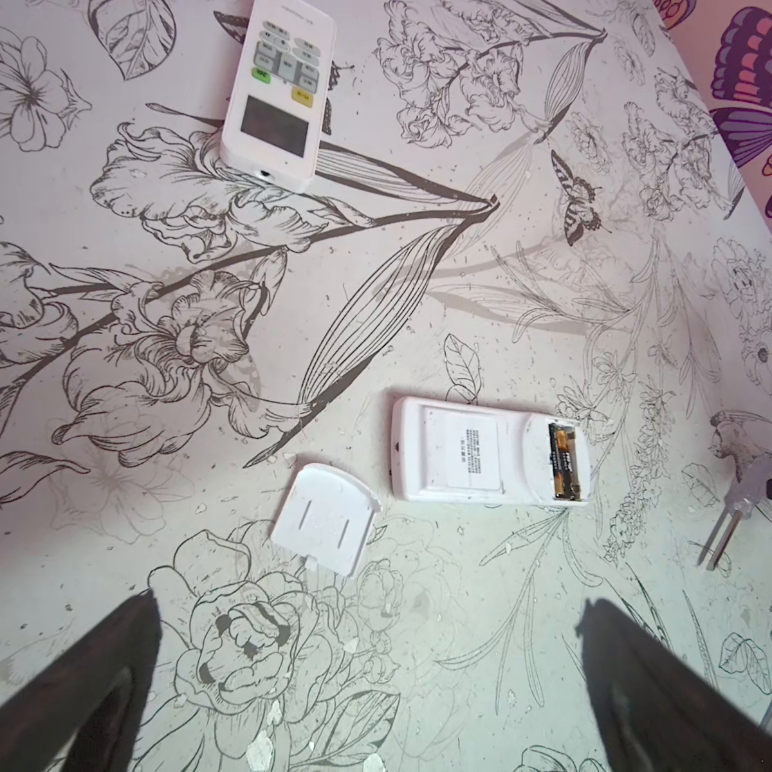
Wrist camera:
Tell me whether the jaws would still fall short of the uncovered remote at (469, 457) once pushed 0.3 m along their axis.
Nope.

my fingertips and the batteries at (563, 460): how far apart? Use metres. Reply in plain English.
Straight-line range from the fingertips to the batteries at (563, 460): 0.24 m.

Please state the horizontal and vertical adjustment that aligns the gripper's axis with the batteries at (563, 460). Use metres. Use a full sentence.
In gripper coordinates, pointing the fingers straight at the batteries at (563, 460) calls for a shift of 0.13 m to the right and 0.09 m down.

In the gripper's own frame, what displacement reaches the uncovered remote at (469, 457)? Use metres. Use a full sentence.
The hand-frame displacement from the fingertips to the uncovered remote at (469, 457) is 0.06 m to the right, 0.07 m down and 0.15 m forward.

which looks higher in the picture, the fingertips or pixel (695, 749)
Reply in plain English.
The fingertips are higher in the picture.

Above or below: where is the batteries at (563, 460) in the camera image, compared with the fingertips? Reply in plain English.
In the camera image, the batteries at (563, 460) is above the fingertips.

